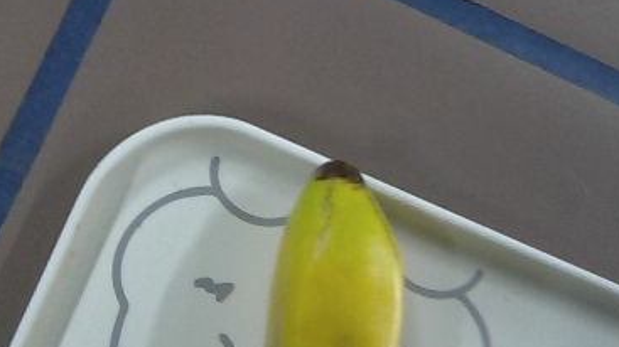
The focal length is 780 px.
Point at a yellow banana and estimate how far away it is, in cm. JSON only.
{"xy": [336, 290], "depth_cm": 18.2}
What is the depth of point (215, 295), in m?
0.217
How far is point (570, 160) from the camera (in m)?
0.235
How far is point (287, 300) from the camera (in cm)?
18.6
